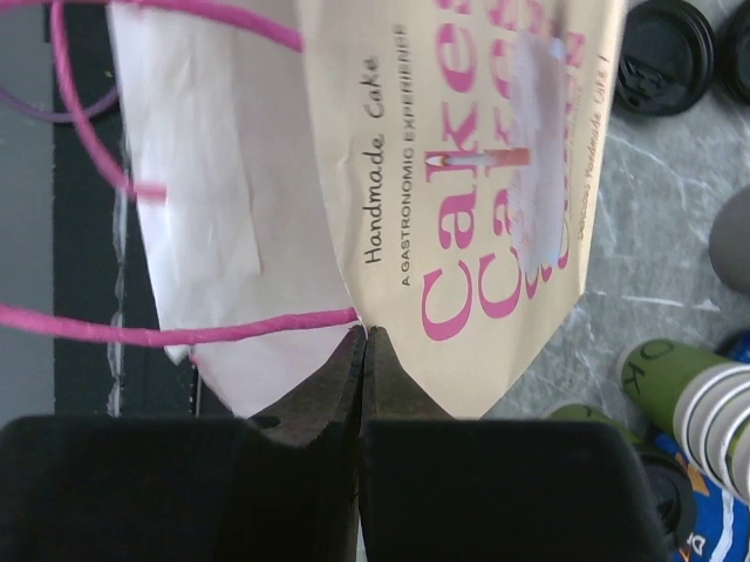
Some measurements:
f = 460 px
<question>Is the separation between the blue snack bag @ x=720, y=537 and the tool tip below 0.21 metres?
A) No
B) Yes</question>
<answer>A</answer>
